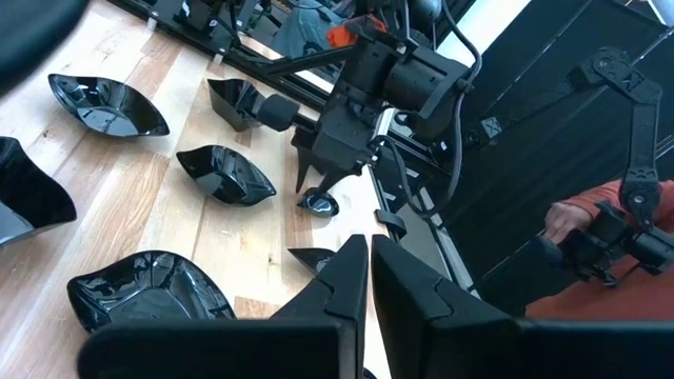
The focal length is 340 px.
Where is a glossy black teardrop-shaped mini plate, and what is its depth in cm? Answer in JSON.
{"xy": [103, 103], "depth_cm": 34.8}
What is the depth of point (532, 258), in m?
1.972
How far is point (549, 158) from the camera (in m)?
2.053
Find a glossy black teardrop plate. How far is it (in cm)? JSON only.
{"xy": [225, 174], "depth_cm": 36.6}
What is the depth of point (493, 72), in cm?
259.3
